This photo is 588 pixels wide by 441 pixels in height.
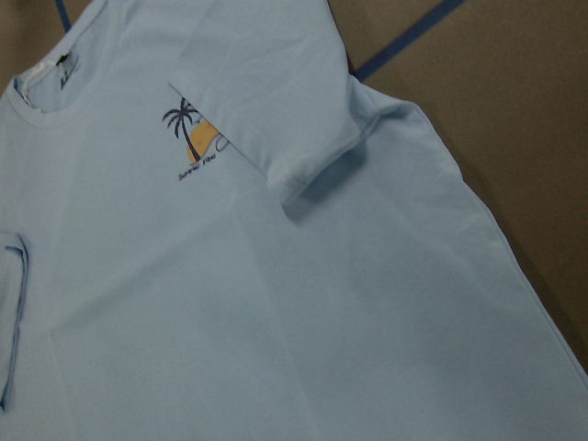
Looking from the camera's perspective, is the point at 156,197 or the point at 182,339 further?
the point at 156,197

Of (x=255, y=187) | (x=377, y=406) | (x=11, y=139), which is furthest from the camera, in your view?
(x=11, y=139)

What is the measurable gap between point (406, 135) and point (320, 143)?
5.2 centimetres

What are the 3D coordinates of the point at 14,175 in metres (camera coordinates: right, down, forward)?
(-0.303, -0.048, 0.458)

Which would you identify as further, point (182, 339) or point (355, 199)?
point (182, 339)

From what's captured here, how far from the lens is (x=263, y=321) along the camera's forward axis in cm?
29.1

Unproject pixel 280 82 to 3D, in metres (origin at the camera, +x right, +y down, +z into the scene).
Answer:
(-0.010, -0.096, 0.297)

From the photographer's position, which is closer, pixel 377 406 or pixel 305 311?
pixel 377 406

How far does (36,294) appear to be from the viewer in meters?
0.42

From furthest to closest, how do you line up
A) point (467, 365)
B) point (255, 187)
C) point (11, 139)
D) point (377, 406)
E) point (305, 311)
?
point (11, 139)
point (255, 187)
point (305, 311)
point (377, 406)
point (467, 365)

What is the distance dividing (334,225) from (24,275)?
0.34 m

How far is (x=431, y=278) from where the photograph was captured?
0.24 metres

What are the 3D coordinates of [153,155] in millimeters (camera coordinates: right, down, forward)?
(-119, -54, 359)

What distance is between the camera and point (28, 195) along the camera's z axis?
1.448 ft

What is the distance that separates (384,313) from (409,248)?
41 millimetres

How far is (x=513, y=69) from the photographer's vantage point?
23.4 centimetres

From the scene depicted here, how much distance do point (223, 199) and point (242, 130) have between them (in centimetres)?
5.3

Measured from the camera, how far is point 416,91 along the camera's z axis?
25.8 cm

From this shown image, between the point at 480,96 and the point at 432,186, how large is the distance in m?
0.06

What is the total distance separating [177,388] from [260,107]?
0.716 feet

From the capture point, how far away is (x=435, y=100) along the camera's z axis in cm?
25.2

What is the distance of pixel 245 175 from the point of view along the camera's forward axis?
1.022ft

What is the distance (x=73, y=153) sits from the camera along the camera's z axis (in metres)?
0.41
